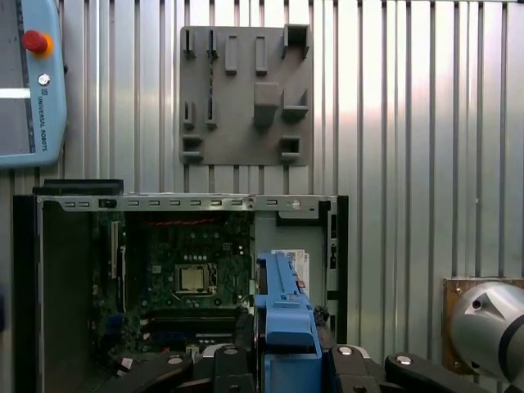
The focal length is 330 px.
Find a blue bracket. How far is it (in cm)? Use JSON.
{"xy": [293, 352], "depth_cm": 12.1}
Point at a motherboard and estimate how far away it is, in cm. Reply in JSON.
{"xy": [173, 286], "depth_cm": 50.0}
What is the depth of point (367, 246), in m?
0.52
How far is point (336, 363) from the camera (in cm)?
10.1
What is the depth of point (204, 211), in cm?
35.9
